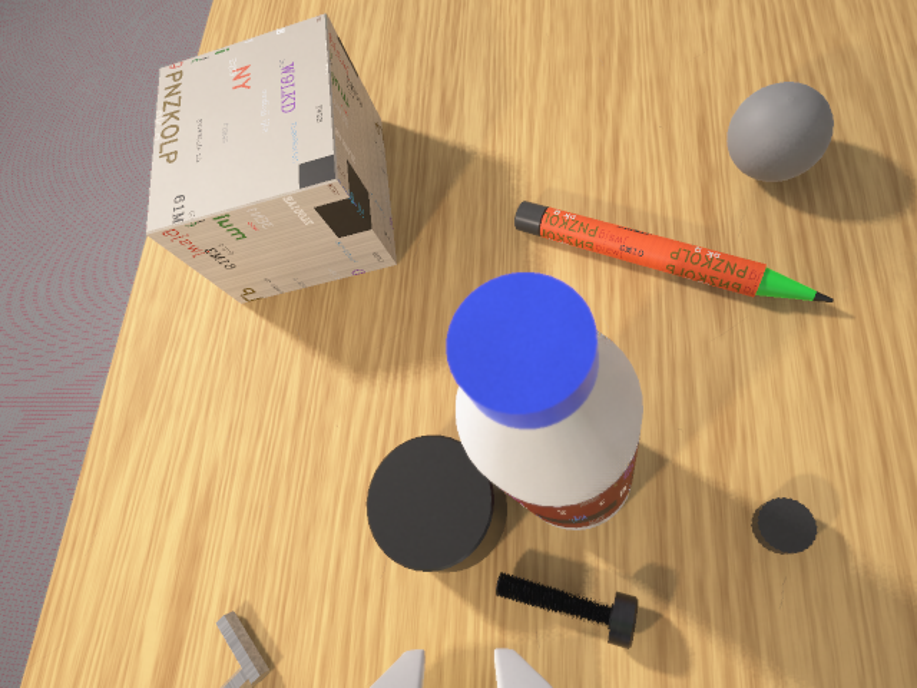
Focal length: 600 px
The lateral correction needed for the bottle is to the right.
The lateral correction needed for the ball is to the right.
The lateral correction needed for the cap is to the right.
